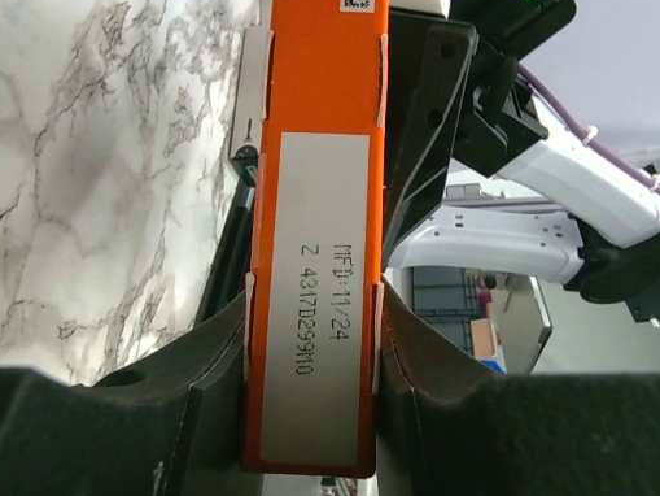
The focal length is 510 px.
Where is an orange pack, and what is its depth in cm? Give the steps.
Location: (313, 282)
Opposite edges: (254, 220), (380, 225)
Apparent size = √((380 - 254)² + (225 - 220)²) = 126 px
True size ≈ 2.5 cm
Depth = focal length · true size / apparent size = 510 · 2.5 / 126 = 10.1 cm
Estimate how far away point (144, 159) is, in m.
0.334
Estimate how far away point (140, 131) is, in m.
0.330
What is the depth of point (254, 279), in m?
0.099
